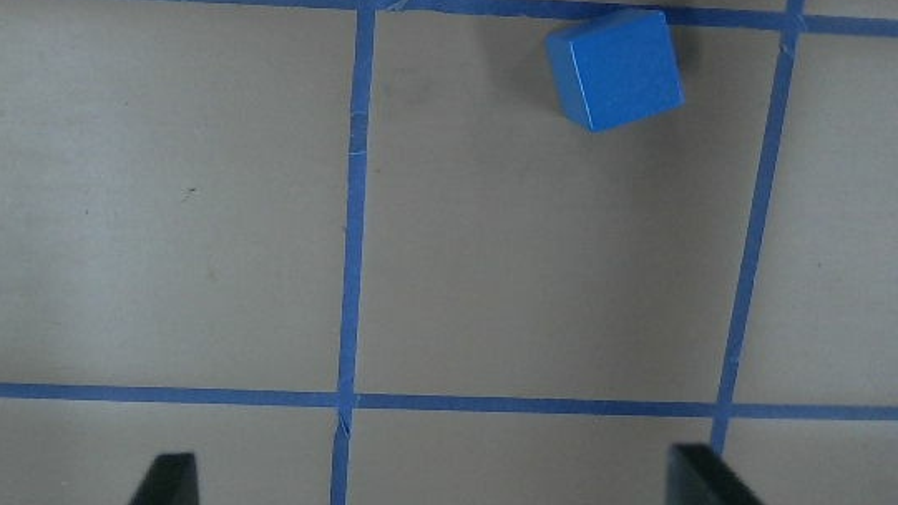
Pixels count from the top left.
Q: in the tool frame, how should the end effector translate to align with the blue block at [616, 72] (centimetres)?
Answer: Right 11.0 cm, then up 9.5 cm.
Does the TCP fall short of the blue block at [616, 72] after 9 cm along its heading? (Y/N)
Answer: Y.
